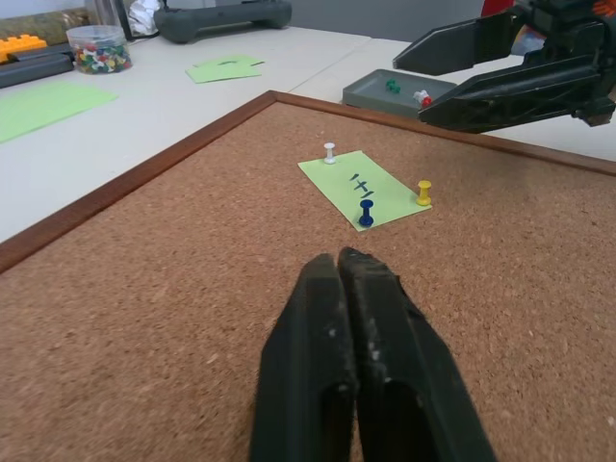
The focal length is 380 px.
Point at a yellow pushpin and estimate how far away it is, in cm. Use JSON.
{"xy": [424, 185], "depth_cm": 21.1}
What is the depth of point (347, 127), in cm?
29.2
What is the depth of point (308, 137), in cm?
27.7
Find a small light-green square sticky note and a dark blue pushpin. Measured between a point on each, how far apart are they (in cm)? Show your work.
Small light-green square sticky note: pixel (202, 74), depth: about 43.3 cm
Dark blue pushpin: pixel (367, 220), depth: about 19.4 cm
Gap in the image plane: about 23.3 cm
Depth gap = 43.3 - 19.4 = 23.9 cm
Total distance = sqrt(gap in the image plane^2 + depth gap^2) = sqrt(23.3^2 + 23.9^2) = 33.4 cm
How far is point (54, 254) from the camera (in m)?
0.18
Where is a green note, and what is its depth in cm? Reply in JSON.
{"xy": [349, 180], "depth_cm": 23.0}
